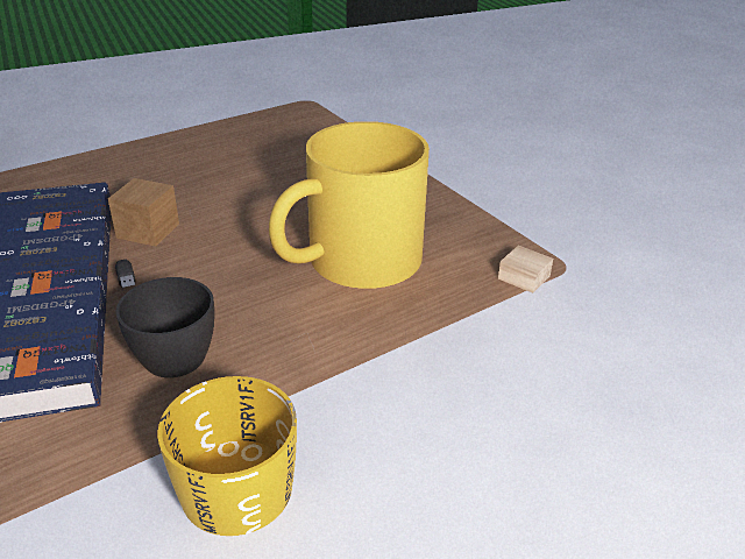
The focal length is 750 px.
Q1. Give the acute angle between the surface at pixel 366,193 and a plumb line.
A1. About 0°

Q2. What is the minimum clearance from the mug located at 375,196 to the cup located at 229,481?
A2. About 5.0 inches

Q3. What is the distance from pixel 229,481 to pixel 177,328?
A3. About 6.3 inches

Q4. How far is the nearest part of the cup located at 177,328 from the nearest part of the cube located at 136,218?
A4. About 3.9 inches

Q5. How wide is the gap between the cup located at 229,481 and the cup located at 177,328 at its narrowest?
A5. About 2.0 inches

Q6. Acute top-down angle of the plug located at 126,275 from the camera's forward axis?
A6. About 23°

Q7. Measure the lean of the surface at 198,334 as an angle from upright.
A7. About 5°

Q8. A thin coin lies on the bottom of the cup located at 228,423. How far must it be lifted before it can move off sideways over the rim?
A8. About 1.6 inches

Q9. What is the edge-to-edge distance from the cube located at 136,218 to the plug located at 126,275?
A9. About 1.2 inches

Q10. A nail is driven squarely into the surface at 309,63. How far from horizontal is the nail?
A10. About 90°

